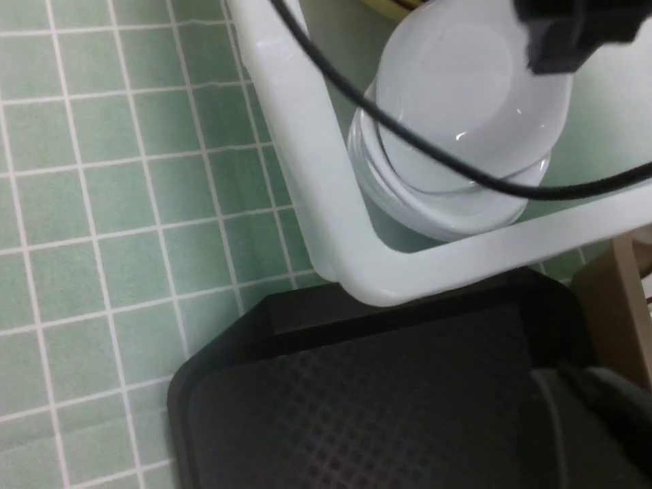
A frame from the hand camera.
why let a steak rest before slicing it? Resting lets the juices settle so less of them runs out when you cut it.
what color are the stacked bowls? The bowls are white.
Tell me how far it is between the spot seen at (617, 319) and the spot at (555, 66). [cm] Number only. 20.6
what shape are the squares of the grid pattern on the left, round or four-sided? They're four-sided, roughly square.
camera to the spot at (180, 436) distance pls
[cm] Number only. 36.7
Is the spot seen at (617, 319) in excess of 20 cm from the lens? Yep.
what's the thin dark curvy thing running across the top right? It looks like a black cable.
